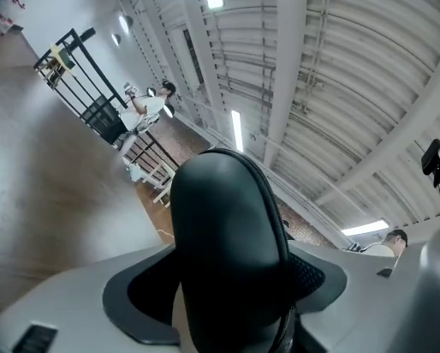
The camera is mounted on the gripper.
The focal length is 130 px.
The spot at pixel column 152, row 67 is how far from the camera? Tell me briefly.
4.18 m, roughly.
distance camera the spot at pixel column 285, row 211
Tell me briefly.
3.10 m from the camera.
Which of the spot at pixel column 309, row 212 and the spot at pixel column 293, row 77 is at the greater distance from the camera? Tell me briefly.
Farther: the spot at pixel column 309, row 212
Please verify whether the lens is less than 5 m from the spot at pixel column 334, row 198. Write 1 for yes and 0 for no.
1
